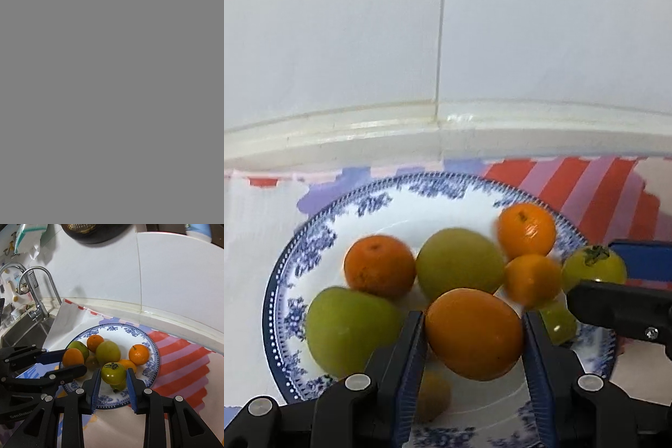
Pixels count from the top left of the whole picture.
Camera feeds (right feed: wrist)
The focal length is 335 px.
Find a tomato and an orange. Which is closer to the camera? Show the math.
Tomato: at (593, 268), depth ≈ 14.8 cm
Orange: at (474, 334), depth ≈ 10.4 cm
Depths: 10.4 < 14.8
Answer: orange
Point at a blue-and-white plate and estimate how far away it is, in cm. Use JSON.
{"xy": [298, 257], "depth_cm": 20.0}
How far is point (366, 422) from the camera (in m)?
0.07
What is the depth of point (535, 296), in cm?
18.9
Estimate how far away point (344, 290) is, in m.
0.15
